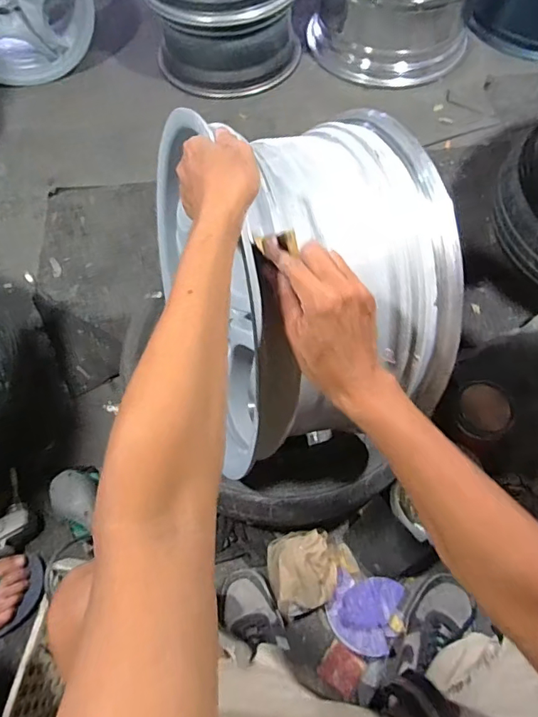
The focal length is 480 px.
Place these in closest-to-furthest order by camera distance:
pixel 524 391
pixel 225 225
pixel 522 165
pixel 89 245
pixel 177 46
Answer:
pixel 225 225, pixel 524 391, pixel 522 165, pixel 89 245, pixel 177 46

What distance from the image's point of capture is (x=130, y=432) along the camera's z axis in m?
0.297

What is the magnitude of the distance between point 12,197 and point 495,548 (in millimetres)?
1267

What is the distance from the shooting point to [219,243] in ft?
1.203

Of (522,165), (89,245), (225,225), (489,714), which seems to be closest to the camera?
(225,225)

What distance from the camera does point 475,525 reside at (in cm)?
36.7

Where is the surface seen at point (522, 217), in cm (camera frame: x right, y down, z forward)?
(51.5, -28.6, 97.9)

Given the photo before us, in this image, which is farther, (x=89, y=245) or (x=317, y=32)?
(x=317, y=32)

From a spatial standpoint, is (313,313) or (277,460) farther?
(277,460)

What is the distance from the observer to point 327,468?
91.2 centimetres

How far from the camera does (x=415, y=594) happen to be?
2.561 feet

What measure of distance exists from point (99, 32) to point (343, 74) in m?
0.717

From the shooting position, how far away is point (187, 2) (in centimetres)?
120.7

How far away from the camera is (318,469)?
91.2 cm

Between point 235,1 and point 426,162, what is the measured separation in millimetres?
1024

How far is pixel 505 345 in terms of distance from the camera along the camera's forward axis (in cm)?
87.8

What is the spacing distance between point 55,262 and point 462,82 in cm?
115.8

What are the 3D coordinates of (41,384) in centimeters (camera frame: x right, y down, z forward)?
(-45.2, 5.2, 95.4)

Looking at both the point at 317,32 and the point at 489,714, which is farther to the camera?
the point at 317,32

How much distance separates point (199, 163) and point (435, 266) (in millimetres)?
271

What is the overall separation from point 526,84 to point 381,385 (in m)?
1.254

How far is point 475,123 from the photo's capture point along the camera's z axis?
49.60 inches

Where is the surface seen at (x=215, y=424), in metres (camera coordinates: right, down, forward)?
(-0.037, 0.046, 0.337)
